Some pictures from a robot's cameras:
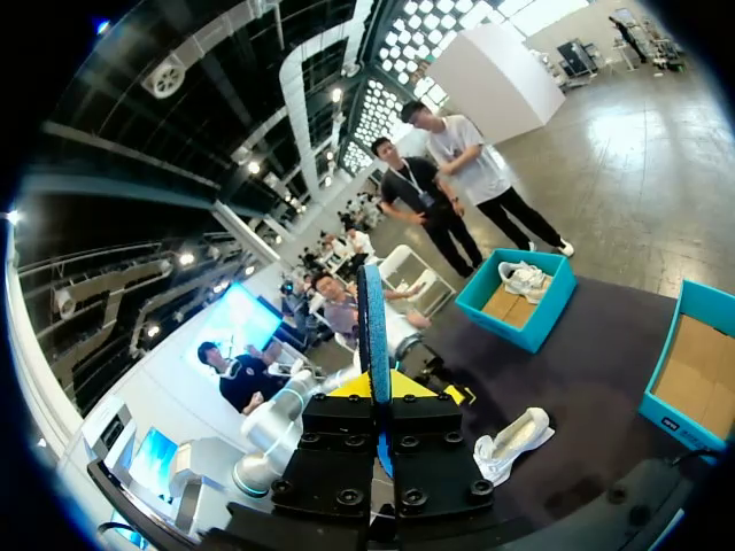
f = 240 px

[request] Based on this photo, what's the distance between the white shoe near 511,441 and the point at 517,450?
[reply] Around 0.094 m
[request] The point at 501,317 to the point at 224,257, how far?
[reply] Around 6.871 m
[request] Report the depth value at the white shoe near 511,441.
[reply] Around 0.477 m
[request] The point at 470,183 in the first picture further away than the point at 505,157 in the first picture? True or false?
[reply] False
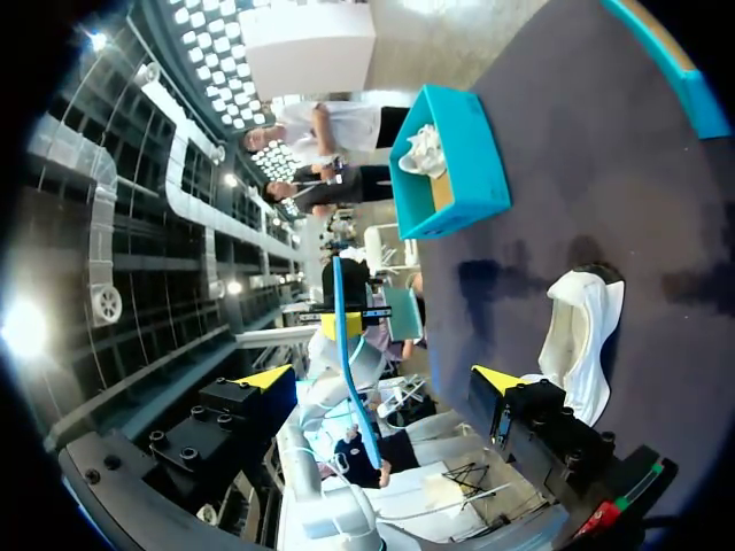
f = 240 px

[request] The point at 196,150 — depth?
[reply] Around 3.779 m
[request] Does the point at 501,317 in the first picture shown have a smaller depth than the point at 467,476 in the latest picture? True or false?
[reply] True
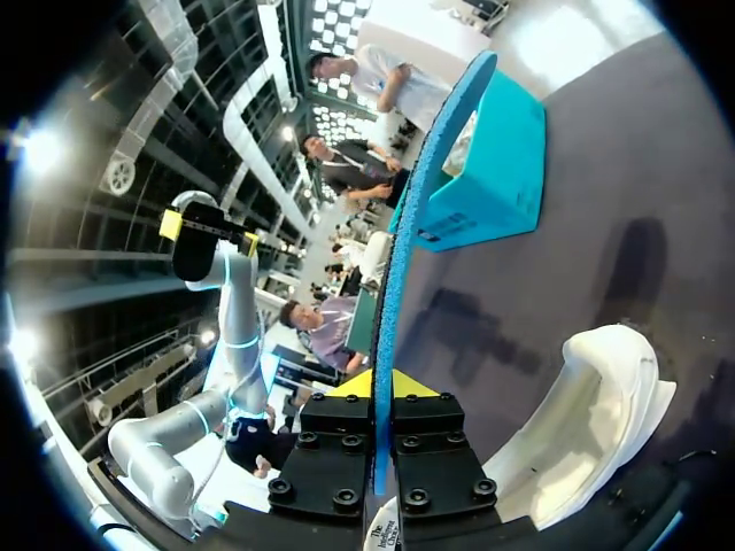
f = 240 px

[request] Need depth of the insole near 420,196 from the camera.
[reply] Around 0.076 m
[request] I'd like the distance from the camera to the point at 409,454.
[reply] Around 0.061 m
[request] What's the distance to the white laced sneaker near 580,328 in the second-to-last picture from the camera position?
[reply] Around 0.263 m
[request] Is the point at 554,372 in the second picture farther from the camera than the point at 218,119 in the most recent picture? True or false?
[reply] False
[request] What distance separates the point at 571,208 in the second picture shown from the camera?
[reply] Around 0.281 m
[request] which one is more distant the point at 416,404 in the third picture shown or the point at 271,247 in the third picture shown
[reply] The point at 271,247 in the third picture shown
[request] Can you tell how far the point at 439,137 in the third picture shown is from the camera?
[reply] Around 0.073 m
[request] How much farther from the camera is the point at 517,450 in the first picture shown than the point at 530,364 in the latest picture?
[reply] 0.169 m
